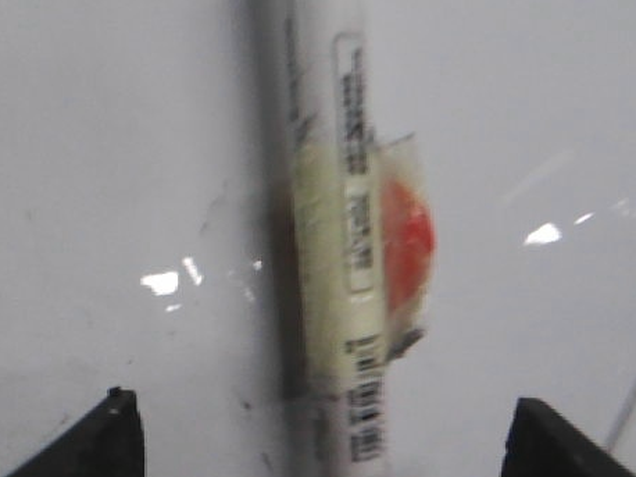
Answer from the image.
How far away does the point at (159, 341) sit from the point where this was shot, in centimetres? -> Somewhere near 14.4 centimetres.
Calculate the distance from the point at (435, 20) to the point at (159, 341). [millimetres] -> Roughly 95 millimetres in a straight line.
